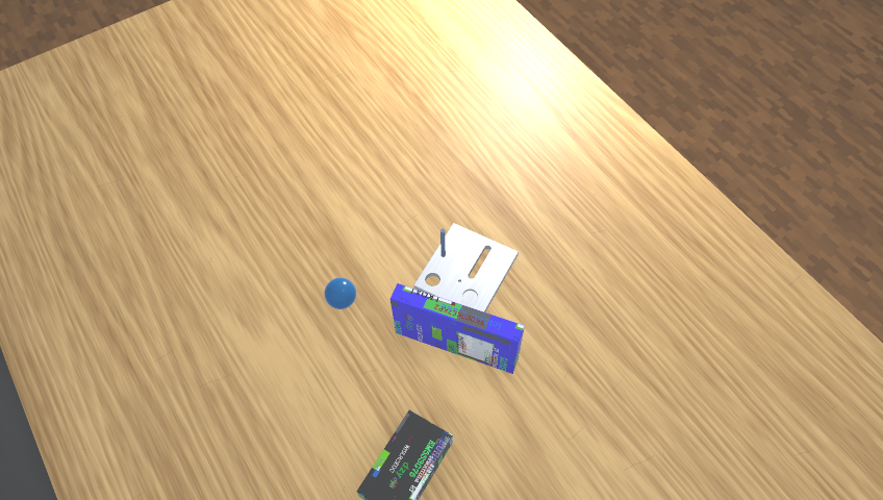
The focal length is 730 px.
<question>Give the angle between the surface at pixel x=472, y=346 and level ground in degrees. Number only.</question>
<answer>90</answer>
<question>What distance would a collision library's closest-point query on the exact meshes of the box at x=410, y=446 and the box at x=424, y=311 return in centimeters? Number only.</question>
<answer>9.2</answer>
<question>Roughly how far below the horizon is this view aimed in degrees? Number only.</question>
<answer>59</answer>
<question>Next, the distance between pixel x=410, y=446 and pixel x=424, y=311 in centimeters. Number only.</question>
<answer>14.8</answer>
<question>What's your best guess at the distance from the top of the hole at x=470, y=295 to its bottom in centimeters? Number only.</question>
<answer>0.4</answer>
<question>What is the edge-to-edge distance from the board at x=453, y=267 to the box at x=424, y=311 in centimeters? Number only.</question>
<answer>3.2</answer>
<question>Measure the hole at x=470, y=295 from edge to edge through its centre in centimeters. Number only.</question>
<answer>1.9</answer>
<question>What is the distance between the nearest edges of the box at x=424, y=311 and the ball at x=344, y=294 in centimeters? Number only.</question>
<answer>6.1</answer>
